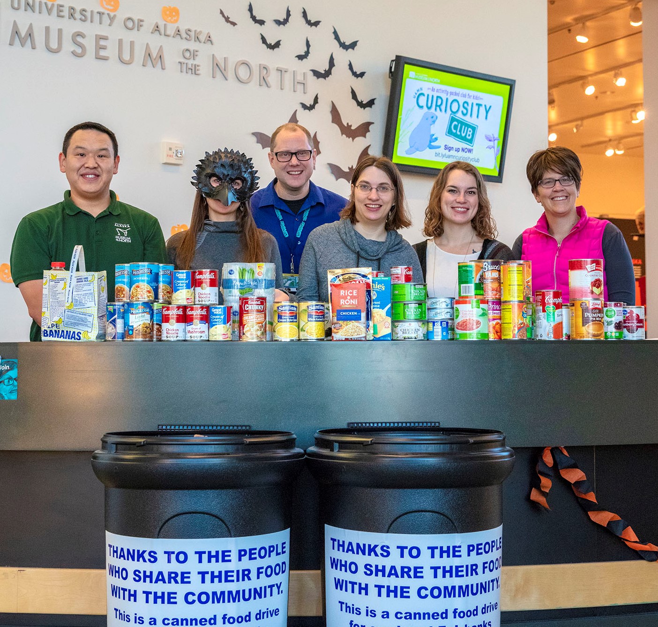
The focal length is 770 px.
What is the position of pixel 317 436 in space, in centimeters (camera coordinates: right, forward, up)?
(-3, 187, -30)

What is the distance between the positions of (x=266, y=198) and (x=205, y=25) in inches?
46.4

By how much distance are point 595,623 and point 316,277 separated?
144cm

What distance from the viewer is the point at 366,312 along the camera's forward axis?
7.13ft

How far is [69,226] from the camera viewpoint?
287 cm

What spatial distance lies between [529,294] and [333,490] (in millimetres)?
894

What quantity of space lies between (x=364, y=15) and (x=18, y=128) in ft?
7.18

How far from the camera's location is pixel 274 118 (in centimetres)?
433

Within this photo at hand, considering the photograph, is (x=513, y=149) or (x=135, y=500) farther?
(x=513, y=149)

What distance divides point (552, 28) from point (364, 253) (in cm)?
569

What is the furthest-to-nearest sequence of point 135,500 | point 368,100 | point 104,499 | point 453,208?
1. point 368,100
2. point 453,208
3. point 104,499
4. point 135,500

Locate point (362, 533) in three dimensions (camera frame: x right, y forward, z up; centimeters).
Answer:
(7, 171, -49)

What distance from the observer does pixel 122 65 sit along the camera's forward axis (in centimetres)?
385

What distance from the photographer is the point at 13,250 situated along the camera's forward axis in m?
2.77

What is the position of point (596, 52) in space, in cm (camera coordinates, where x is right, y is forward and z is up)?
(283, 815, 275)

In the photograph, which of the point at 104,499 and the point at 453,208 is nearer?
the point at 104,499

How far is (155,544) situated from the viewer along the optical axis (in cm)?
167

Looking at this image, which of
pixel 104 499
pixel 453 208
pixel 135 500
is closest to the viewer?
pixel 135 500

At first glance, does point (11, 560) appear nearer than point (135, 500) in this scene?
No

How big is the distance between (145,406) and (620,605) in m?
1.53

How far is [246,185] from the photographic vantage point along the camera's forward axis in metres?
2.65

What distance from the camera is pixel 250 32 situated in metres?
4.25

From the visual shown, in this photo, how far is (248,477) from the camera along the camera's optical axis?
171cm
